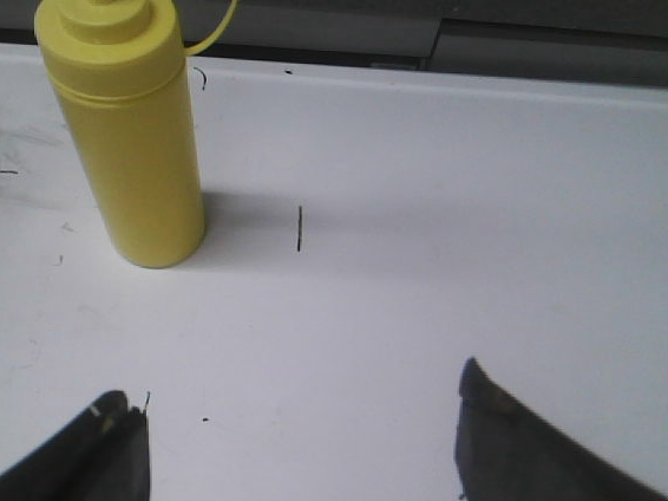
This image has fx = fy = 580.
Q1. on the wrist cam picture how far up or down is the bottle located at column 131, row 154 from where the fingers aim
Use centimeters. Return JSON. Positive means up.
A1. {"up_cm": 2.5}

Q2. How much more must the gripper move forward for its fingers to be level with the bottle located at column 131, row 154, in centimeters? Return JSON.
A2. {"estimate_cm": 17.8}

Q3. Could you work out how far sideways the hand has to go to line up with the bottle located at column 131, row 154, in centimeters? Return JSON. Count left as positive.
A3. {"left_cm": 7.8}

